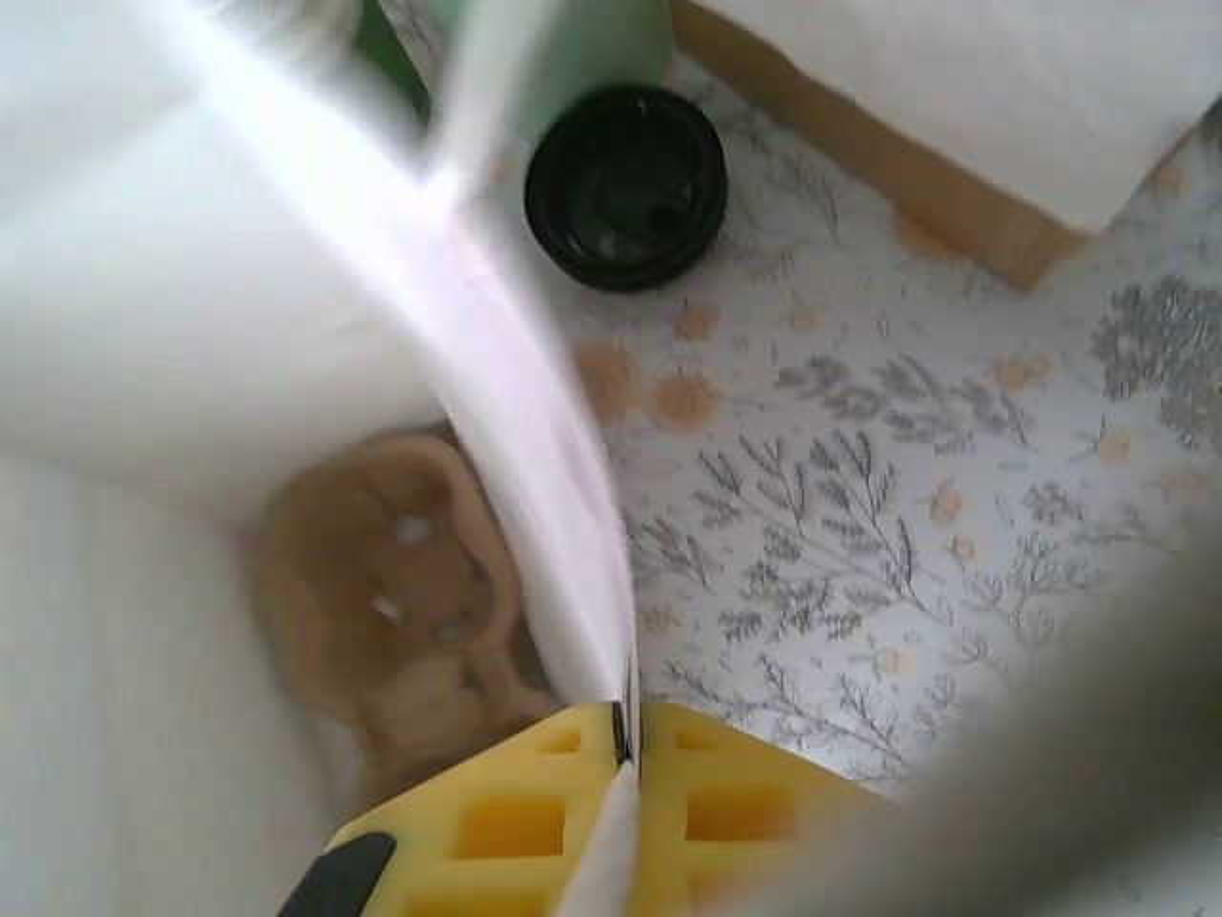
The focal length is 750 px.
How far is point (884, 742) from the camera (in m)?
0.30
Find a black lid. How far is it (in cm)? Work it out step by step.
Location: (625, 176)
Edges: (626, 86), (626, 291)
Apparent size = 291 − 86 = 205 px
True size ≈ 9.2 cm
Distance from the camera = focal length × true size ÷ apparent size = 750 × 9.2 ÷ 205 = 33.7 cm
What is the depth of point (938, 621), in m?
0.30
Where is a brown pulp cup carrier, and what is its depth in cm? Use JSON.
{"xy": [388, 587], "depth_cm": 31.0}
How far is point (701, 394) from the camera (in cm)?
33.8
